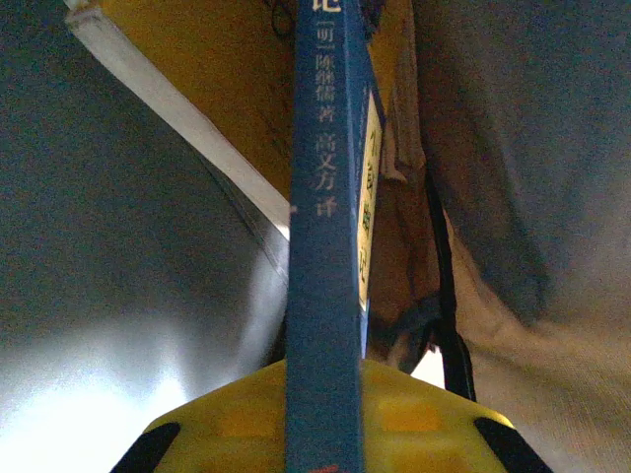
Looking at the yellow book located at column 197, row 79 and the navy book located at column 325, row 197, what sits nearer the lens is the navy book.
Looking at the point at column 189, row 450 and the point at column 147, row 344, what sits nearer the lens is the point at column 189, row 450.
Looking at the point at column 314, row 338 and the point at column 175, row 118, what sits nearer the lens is the point at column 314, row 338.
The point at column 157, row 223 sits 13.0 cm from the camera.
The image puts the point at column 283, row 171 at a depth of 14.4 cm.
